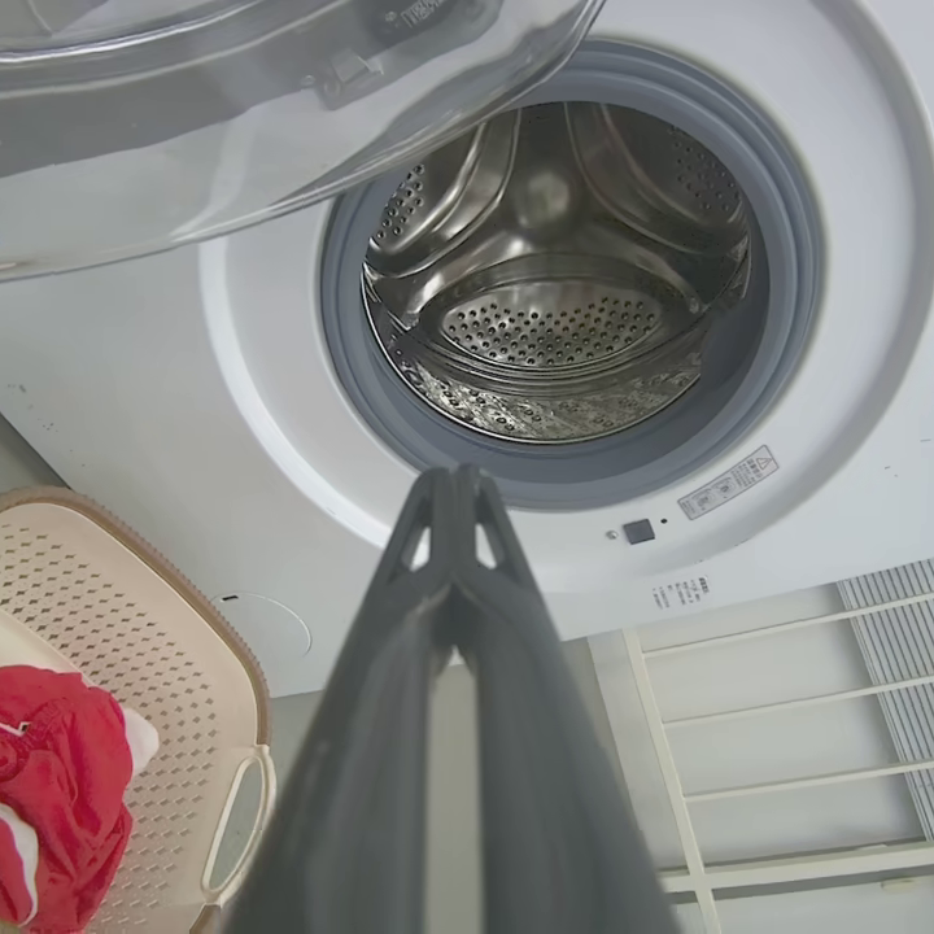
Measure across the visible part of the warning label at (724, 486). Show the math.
Actual size ≈ 8.1 cm
Opposite edges: (685, 512), (772, 456)
Size in the image = √((772 - 685)² + (512 - 456)²) = 103 px
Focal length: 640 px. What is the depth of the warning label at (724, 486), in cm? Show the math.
Distance from the camera = focal length · actual size / size in the image = 640 · 8.1 / 103 = 50.3 cm
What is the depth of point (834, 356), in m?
0.444
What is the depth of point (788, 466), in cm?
49.9
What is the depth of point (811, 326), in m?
0.437
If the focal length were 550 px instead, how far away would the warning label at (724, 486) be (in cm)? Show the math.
Distance from the camera = focal length · actual size / size in the image = 550 · 8.1 / 103 = 43.3 cm
